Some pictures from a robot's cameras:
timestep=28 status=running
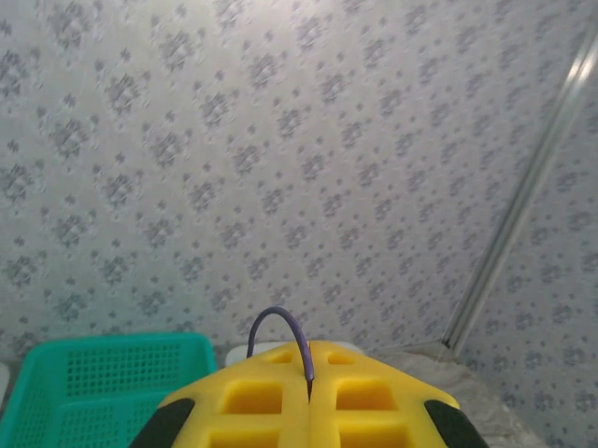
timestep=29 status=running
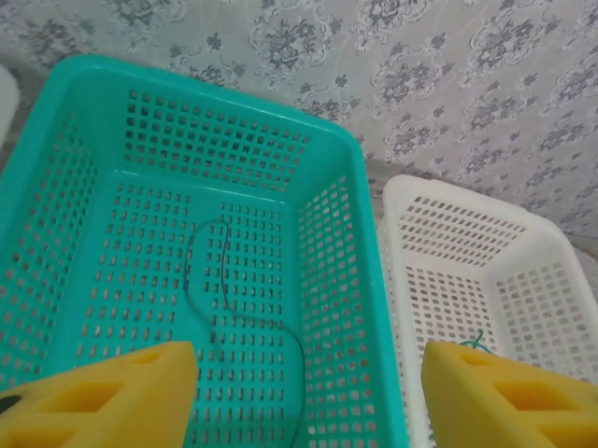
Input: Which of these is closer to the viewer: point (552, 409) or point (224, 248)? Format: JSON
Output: {"estimate": "point (552, 409)"}
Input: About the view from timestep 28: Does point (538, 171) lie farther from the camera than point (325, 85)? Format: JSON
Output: {"estimate": true}
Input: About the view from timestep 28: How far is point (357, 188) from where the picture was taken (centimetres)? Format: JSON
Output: {"estimate_cm": 67.1}
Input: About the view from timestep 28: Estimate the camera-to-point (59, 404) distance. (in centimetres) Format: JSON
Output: {"estimate_cm": 56.3}
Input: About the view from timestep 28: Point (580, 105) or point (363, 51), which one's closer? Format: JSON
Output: {"estimate": "point (363, 51)"}
